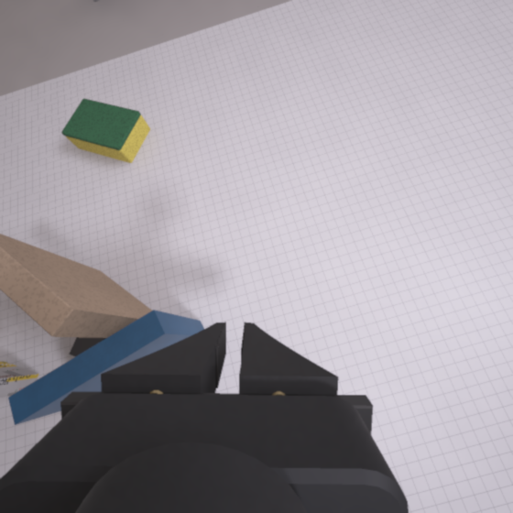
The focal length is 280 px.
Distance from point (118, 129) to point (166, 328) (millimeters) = 309mm
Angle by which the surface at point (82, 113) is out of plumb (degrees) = 90°
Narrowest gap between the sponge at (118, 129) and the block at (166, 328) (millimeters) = 255mm
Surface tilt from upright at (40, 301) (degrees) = 90°
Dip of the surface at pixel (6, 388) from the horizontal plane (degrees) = 90°
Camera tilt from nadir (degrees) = 18°
